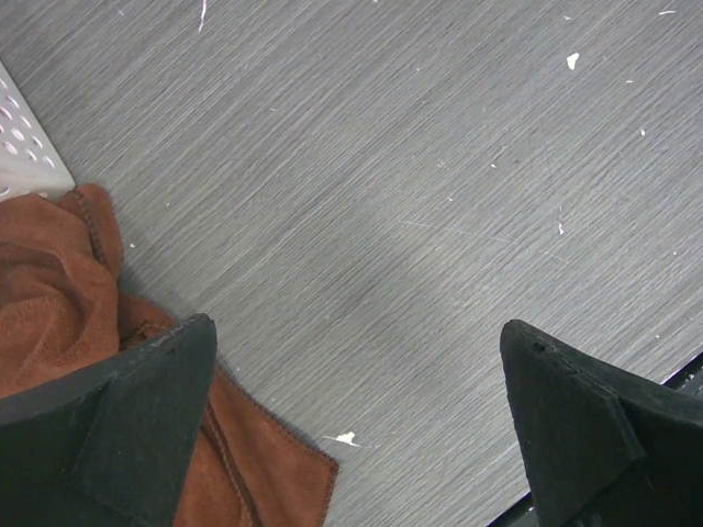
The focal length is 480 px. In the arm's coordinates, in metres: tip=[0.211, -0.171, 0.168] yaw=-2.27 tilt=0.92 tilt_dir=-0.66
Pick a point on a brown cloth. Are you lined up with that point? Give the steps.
Brown cloth: at (17, 313)
Where the gripper would land, going straight down: (373, 306)
Offset right in the picture ≈ -0.184 m
Offset up in the picture ≈ 0.000 m
Picture right, in the arm's axes = (cos(yaw), sin(yaw)) = (cos(-2.27), sin(-2.27)) = (-0.644, -0.765)
Picture up, in the arm's axes = (-sin(yaw), cos(yaw)) = (0.765, -0.644)
Move = offset right × picture right + offset up × picture up = -0.184 × (-0.644, -0.765) + 0.000 × (0.765, -0.644) = (0.118, 0.141) m
New position = tip + move = (0.211, -0.171) + (0.118, 0.141) = (0.329, -0.030) m
Distance to move = √(0.118² + 0.141²) = 0.184 m
Lined up (within 0.02 m)? 0.184 ≥ 0.02, so no
